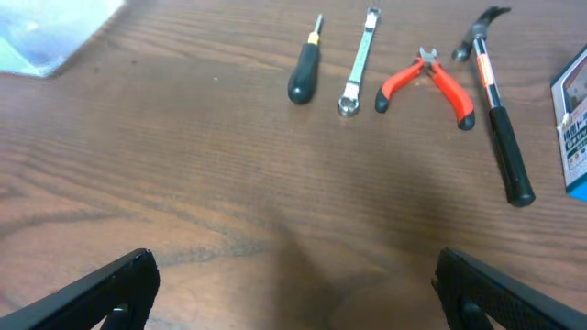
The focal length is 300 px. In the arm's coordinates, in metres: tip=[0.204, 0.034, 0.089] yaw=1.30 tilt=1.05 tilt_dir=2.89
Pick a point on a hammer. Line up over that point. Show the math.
Hammer: pixel (518, 188)
Spot straight below the gripper: (295, 320)
Gap right in the image ≈ 0.158 m
Gap up in the image ≈ 0.081 m
Image right, in the arm's axes = (cos(yaw), sin(yaw)) = (cos(1.30), sin(1.30)) = (0.267, 0.964)
Image up, in the arm's axes = (-sin(yaw), cos(yaw)) = (-0.964, 0.267)
Move = gap right × image right + gap up × image up = 0.158 × (0.267, 0.964) + 0.081 × (-0.964, 0.267) = (-0.036, 0.174) m
New position = tip + move = (0.204, 0.034) + (-0.036, 0.174) = (0.168, 0.208) m
Distance to move = √((-0.036)² + 0.174²) = 0.178 m
Lined up before moving (within 0.02 m)? 0.178 ≥ 0.02, so no
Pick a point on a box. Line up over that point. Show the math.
Box: pixel (570, 82)
Spot straight below the gripper: (295, 320)
Gap right in the image ≈ 0.235 m
Gap up in the image ≈ 0.177 m
Image right, in the arm's axes = (cos(yaw), sin(yaw)) = (cos(1.30), sin(1.30)) = (0.267, 0.964)
Image up, in the arm's axes = (-sin(yaw), cos(yaw)) = (-0.964, 0.267)
Move = gap right × image right + gap up × image up = 0.235 × (0.267, 0.964) + 0.177 × (-0.964, 0.267) = (-0.108, 0.274) m
New position = tip + move = (0.204, 0.034) + (-0.108, 0.274) = (0.096, 0.308) m
Distance to move = √((-0.108)² + 0.274²) = 0.295 m
Lined up before moving (within 0.02 m)? 0.295 ≥ 0.02, so no
